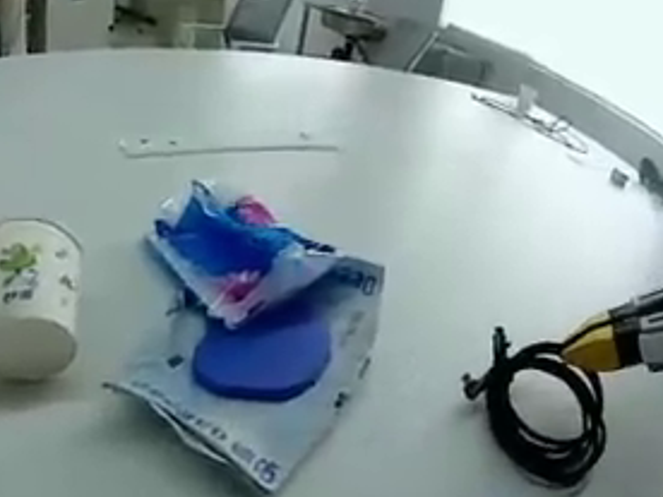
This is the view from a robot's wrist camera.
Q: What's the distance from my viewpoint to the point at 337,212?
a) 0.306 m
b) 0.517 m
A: b
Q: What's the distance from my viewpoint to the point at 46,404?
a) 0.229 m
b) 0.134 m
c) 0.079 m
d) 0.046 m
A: a
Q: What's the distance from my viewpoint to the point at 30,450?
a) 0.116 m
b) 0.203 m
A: b
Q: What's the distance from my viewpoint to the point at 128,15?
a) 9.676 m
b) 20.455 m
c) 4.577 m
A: c
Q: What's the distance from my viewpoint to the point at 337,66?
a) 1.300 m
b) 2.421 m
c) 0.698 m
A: a
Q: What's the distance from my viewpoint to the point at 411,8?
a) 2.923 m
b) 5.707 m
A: a
